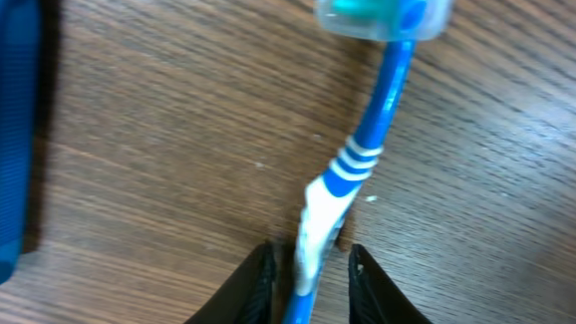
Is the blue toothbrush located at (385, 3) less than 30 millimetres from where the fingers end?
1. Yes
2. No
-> 2.
